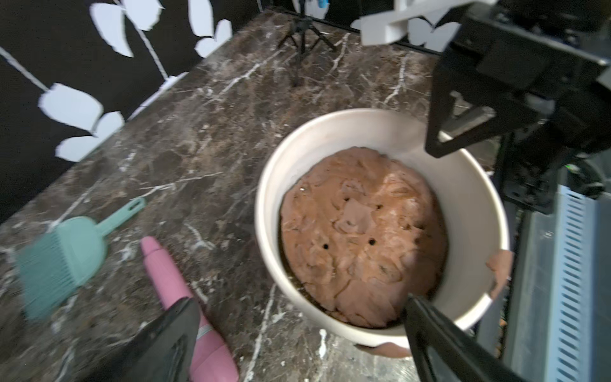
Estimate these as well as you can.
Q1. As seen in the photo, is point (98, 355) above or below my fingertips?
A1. Below.

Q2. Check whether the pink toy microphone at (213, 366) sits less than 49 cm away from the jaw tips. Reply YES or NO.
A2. YES.

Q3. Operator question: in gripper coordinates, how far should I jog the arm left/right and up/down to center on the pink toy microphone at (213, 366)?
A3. Left by 9.7 cm, down by 18.9 cm.

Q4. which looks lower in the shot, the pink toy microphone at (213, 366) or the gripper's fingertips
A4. The pink toy microphone at (213, 366).

